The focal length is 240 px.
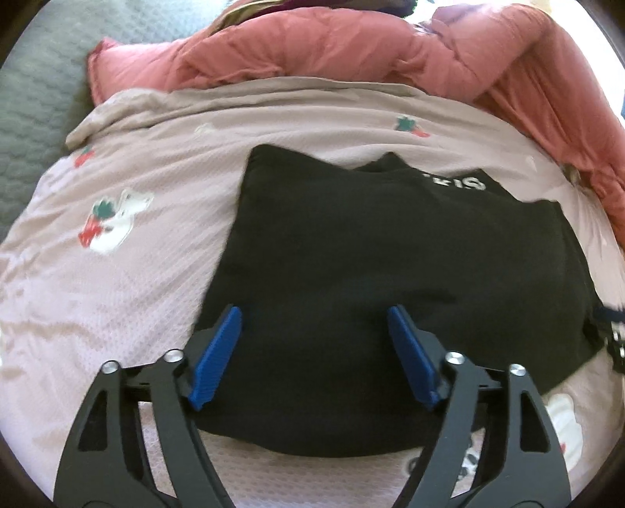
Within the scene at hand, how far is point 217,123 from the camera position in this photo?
30.8 centimetres

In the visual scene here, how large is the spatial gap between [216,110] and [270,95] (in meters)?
0.096

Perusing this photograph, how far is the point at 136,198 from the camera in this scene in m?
0.204

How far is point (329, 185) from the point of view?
7.05 inches

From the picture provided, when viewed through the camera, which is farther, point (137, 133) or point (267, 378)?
point (137, 133)

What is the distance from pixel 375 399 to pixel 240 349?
0.069 meters

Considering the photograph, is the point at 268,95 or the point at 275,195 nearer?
the point at 275,195

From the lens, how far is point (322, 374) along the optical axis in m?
0.100

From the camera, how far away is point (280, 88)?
13.58 inches

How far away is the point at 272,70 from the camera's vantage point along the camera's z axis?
0.326 metres

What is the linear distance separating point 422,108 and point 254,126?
294mm

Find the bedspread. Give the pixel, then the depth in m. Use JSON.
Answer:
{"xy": [156, 281], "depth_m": 0.150}

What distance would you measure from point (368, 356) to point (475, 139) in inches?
16.53

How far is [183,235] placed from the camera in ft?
0.586

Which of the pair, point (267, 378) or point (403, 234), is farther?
point (403, 234)

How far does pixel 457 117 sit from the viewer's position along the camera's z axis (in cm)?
34.4

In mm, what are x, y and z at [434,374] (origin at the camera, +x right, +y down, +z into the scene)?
(40, 41, 64)

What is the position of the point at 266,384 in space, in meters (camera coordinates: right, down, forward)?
(-0.021, 0.063, 0.098)
